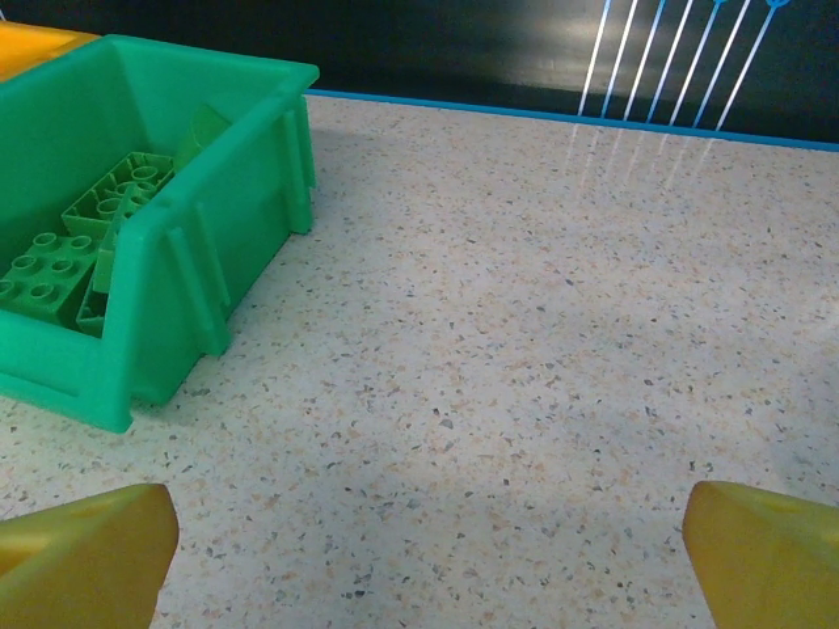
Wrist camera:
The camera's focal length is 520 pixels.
the yellow bin at pixel column 28, row 46 lateral offset from the gripper axis (millimetres; use signs: + is right) = -212
forward TCP travel left to the yellow bin at pixel column 28, row 46 (millimetres) = 238
